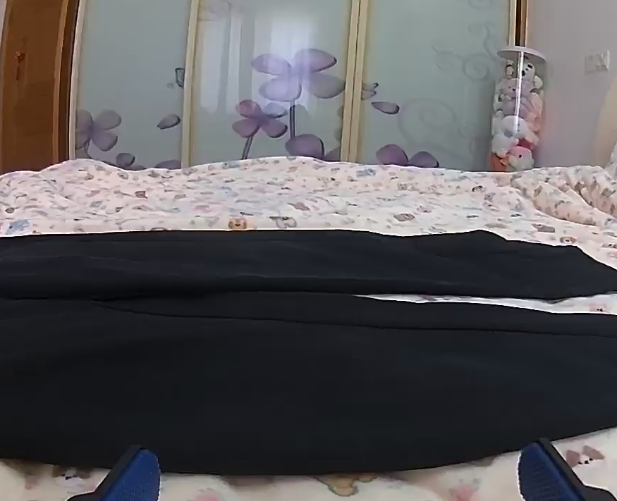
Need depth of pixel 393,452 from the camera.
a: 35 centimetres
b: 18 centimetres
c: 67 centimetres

b

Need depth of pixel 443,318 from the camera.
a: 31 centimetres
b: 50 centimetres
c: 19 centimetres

a

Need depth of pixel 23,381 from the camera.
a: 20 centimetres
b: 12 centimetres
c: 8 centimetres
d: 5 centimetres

a

